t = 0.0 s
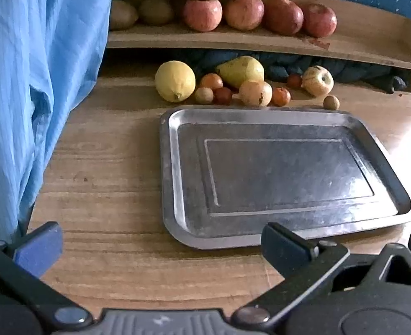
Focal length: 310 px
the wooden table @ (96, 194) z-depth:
12 in.
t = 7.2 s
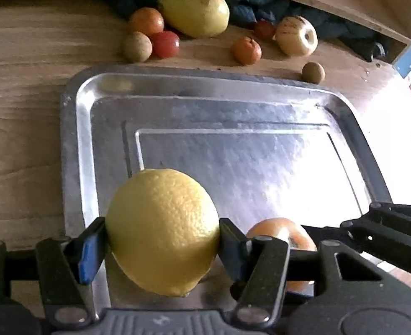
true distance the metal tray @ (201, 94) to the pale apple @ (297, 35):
6 in.
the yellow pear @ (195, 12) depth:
10 in.
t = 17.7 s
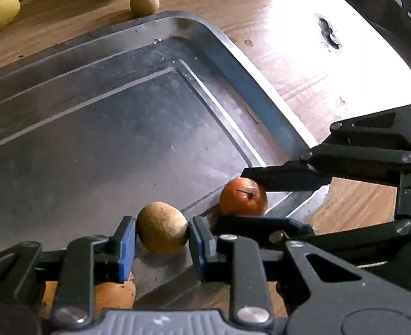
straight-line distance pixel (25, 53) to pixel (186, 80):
5 in.
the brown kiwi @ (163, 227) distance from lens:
6 in.
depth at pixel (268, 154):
9 in.
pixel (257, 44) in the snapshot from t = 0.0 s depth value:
18 in.
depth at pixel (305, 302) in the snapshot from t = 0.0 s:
3 in.
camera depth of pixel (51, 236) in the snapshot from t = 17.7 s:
6 in.
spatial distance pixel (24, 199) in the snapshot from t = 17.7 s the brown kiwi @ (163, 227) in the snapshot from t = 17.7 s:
4 in.
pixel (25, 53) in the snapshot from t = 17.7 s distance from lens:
8 in.
